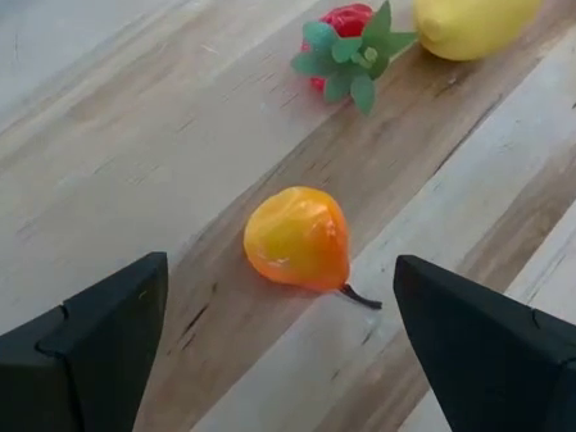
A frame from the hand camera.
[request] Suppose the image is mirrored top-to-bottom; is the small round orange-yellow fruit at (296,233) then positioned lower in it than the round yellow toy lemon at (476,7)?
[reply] no
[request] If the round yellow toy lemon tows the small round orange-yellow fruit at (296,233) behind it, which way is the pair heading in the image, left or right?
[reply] right
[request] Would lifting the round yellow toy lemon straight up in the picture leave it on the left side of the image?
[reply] no
